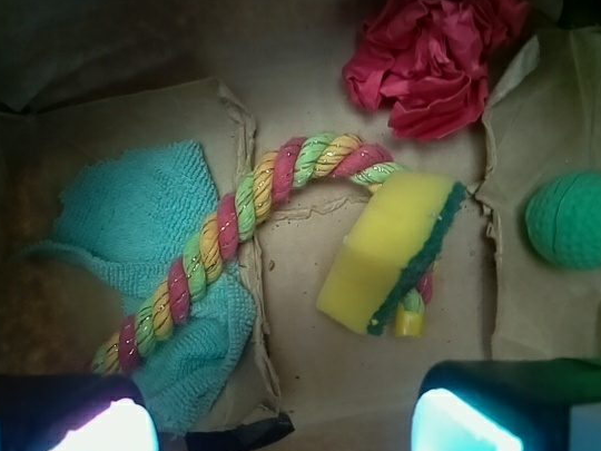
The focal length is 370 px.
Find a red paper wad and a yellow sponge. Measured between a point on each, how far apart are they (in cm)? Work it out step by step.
Red paper wad: at (426, 57), depth ≈ 12.1 cm
Yellow sponge: at (391, 253), depth ≈ 11.6 cm
Offset in the image plane ≈ 6.9 cm
Depth offset = 12.1 − 11.6 = 0.5 cm
Straight-line distance = √(offset in the image plane² + depth offset²) = √(6.9² + 0.5²) = 6.9 cm
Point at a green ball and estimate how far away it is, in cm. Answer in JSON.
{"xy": [582, 219], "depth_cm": 12.8}
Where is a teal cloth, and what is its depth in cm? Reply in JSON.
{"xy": [156, 281], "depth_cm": 15.9}
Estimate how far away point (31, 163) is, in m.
0.16
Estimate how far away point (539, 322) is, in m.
0.16
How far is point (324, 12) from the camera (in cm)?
14.5
